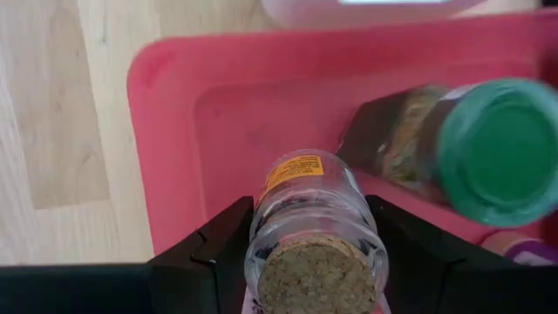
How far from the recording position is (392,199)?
0.649ft

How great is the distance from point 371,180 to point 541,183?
4.28 inches

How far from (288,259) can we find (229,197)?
0.427 feet

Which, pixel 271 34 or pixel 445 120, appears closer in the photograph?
pixel 445 120

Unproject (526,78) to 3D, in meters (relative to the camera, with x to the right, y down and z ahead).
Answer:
(0.173, -0.056, 0.197)

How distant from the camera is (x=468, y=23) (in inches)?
7.34

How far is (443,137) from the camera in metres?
0.089

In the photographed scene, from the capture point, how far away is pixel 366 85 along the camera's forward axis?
0.191m

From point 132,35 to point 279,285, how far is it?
0.180 metres

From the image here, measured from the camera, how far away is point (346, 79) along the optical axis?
0.189 m

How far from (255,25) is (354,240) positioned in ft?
0.522

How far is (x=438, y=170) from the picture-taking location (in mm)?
90

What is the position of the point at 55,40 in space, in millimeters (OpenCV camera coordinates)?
(-140, -73, 174)

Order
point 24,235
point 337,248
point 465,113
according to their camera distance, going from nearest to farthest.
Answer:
point 337,248
point 465,113
point 24,235

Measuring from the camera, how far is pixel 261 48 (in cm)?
18.4

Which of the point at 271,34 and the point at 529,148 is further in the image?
the point at 271,34

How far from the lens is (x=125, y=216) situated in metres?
0.185
